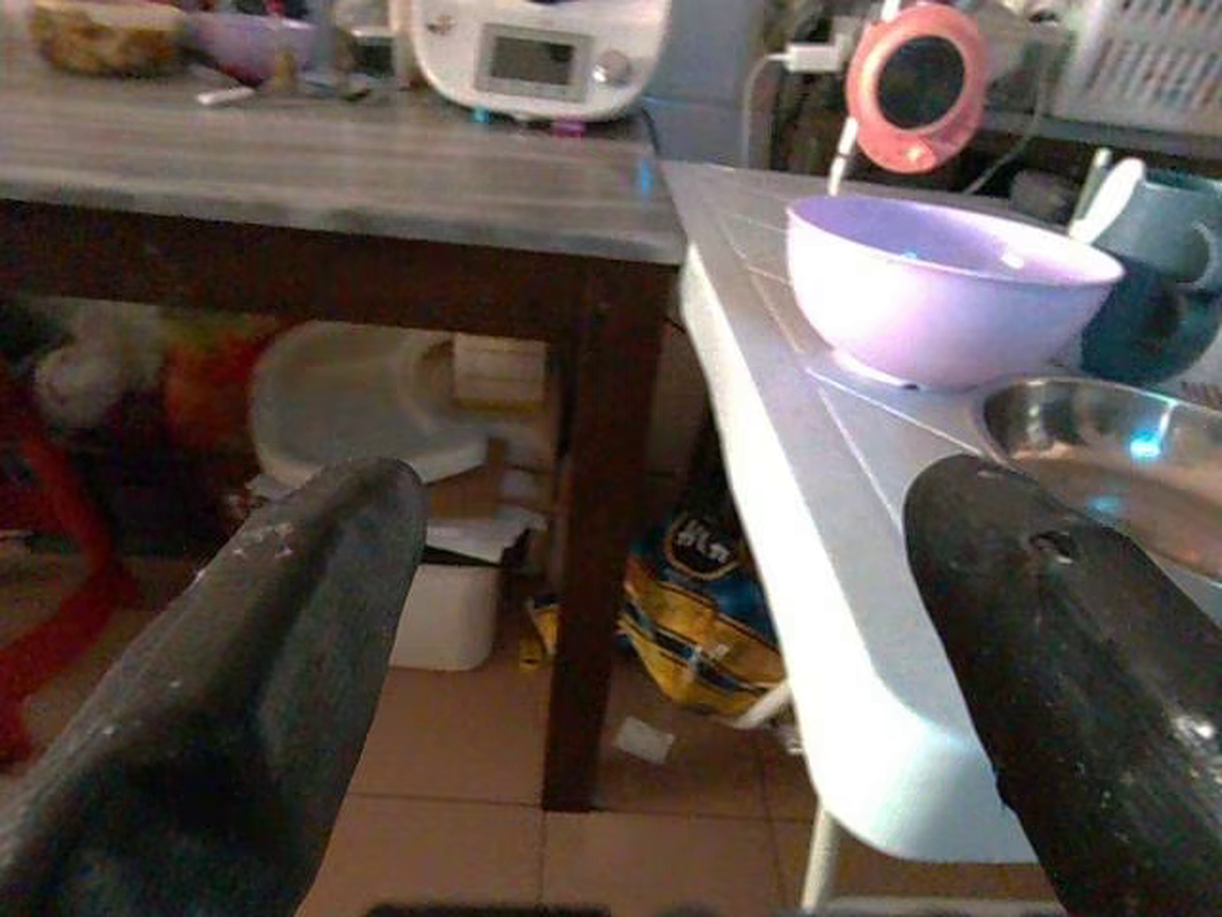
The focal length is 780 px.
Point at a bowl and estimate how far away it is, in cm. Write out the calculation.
Pixel: (948, 285)
Edges: (789, 271), (1084, 324)
Apparent size = √((1084 − 789)² + (324 − 271)²) = 300 px
True size ≈ 11.9 cm
Distance = focal length × true size / apparent size = 780 × 11.9 / 300 = 30.9 cm
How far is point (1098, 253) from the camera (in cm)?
35.0
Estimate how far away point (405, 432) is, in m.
1.004
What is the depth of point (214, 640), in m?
0.060
